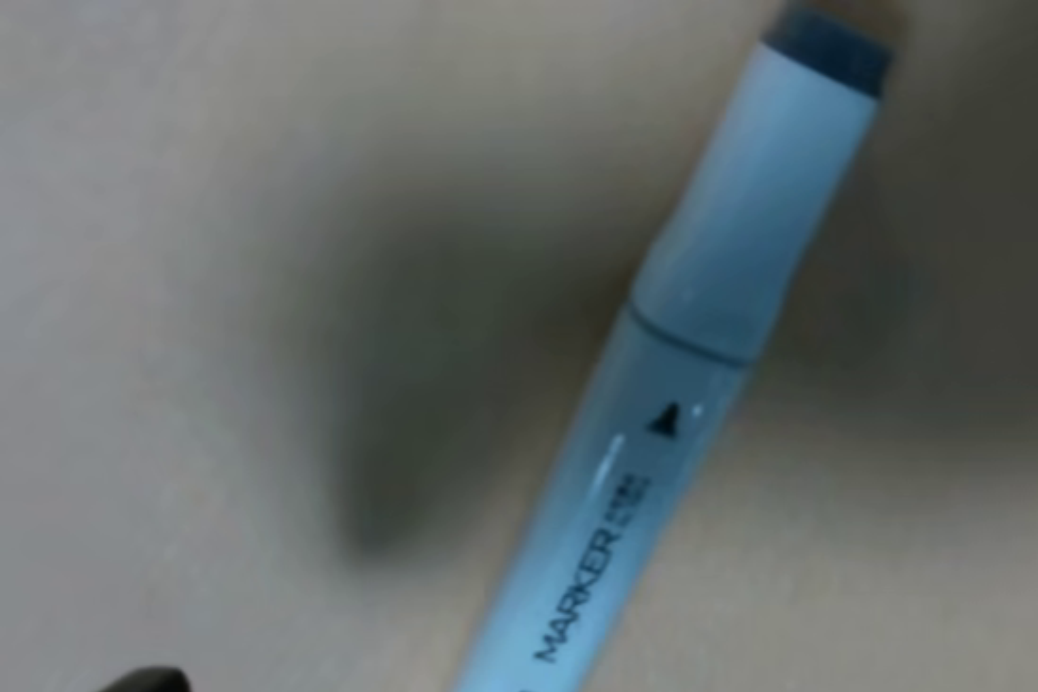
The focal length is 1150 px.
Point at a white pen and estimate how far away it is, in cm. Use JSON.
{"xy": [694, 322], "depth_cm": 12.9}
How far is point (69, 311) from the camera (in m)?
0.134
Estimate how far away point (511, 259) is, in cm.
13.6
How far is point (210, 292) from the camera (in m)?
0.134
